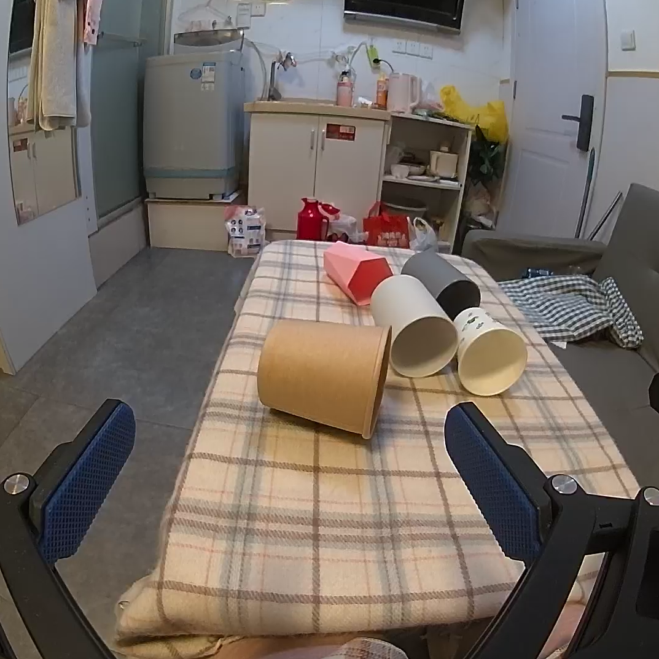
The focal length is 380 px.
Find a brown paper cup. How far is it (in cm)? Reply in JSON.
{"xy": [325, 373], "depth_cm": 25.7}
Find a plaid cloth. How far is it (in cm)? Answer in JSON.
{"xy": [297, 526], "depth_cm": 21.1}
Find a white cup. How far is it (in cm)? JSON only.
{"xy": [492, 354], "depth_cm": 32.2}
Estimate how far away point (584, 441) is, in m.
0.259
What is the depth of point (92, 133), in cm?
139.7
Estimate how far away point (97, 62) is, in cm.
128.1
